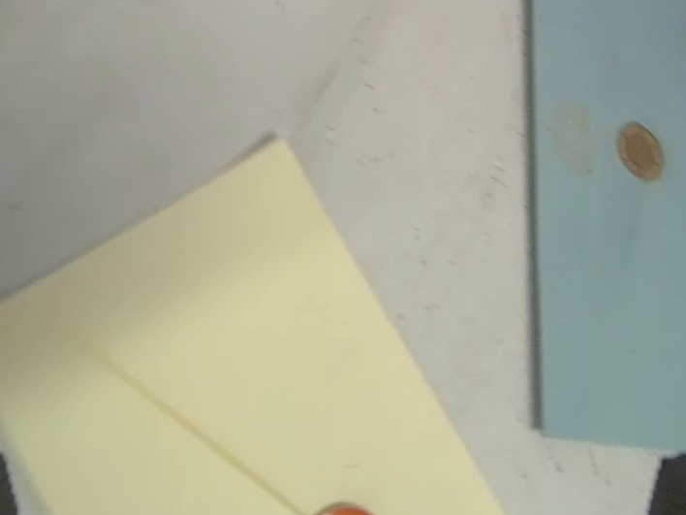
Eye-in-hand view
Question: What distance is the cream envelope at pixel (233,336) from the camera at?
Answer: That's 212 millimeters.

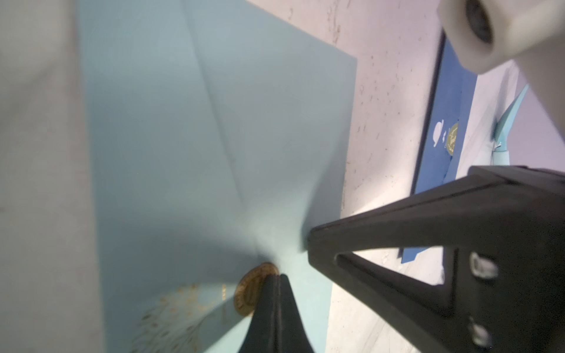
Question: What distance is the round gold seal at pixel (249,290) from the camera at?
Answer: That's 92 millimeters.

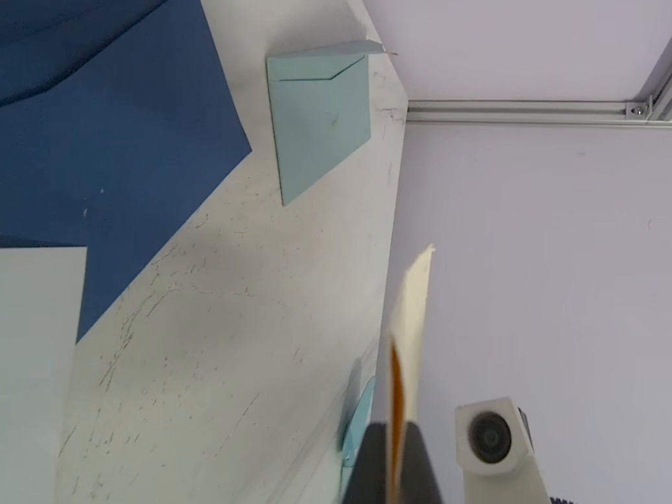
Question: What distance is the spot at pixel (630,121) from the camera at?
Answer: That's 612 millimeters.

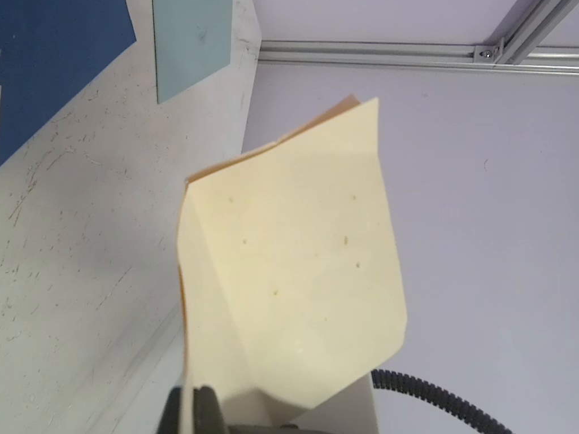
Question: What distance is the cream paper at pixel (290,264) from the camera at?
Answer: That's 136 millimeters.

